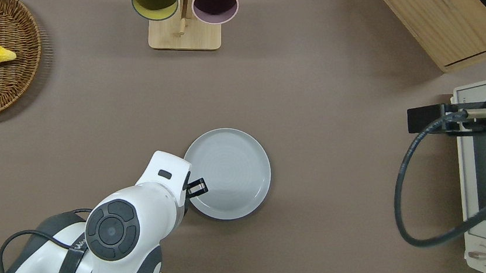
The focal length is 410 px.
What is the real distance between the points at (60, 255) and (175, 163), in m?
0.20
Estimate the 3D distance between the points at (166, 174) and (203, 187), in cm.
13.0
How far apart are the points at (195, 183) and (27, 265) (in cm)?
31.5
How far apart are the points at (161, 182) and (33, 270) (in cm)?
20.6
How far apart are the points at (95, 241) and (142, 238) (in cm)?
5.6
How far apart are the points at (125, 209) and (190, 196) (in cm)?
23.0
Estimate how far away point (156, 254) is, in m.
0.55
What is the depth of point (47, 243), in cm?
54.0
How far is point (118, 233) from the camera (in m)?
0.48
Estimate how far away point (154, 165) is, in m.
0.64
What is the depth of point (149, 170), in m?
0.64
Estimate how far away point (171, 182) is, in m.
0.62
